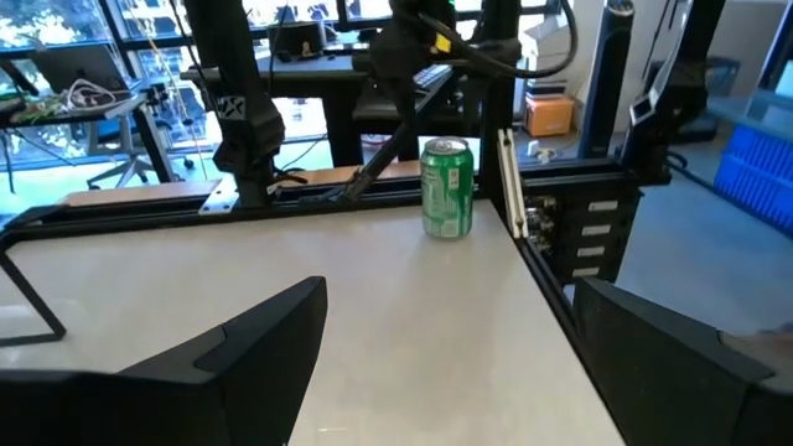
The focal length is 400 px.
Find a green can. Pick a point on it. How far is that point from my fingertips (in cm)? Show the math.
Where the fingertips would meet: pixel (437, 297), depth: about 11.0 cm
Green can: pixel (446, 186), depth: about 47.5 cm
Ahead = object depth - fingertip depth = 47.5 - 11.0 = 36.5 cm
Right of the fingertips: about 4.5 cm
Down from the fingertips: about -6.7 cm
Distance = sqrt(ahead^2 + right^2 + down^2) = sqrt(36.5^2 + 4.5^2 + (-6.7)^2) = 37.4 cm
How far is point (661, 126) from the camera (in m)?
0.562
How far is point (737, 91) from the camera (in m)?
2.425
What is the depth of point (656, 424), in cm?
7.3
